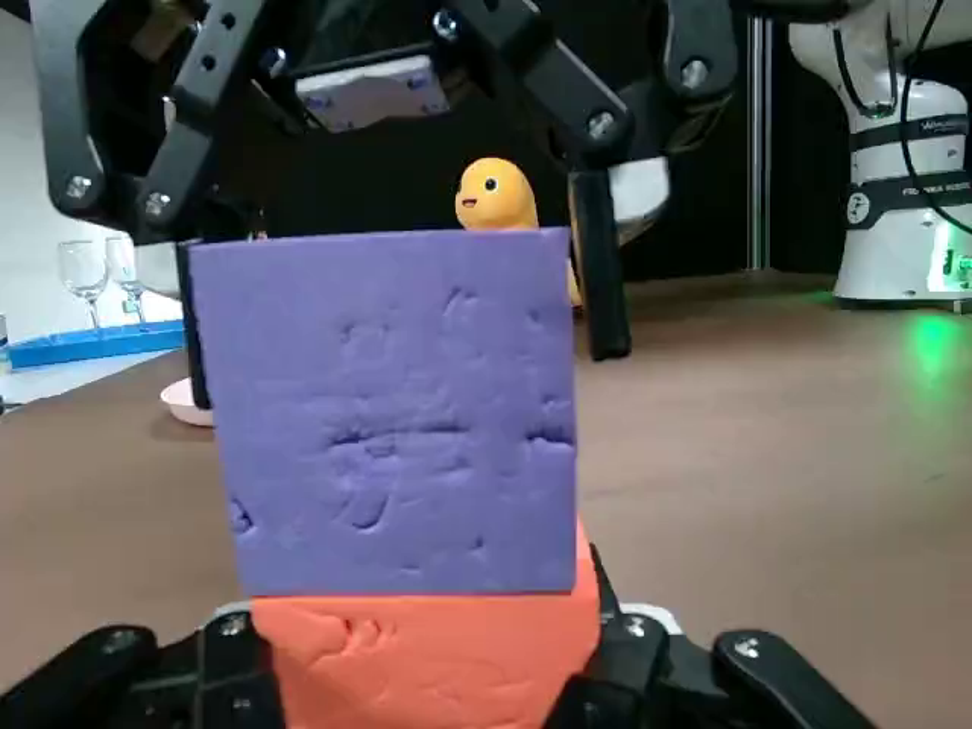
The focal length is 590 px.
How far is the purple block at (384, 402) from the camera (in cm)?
9.7
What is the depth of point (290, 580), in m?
0.099
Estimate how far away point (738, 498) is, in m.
0.262
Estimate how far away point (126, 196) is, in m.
0.157
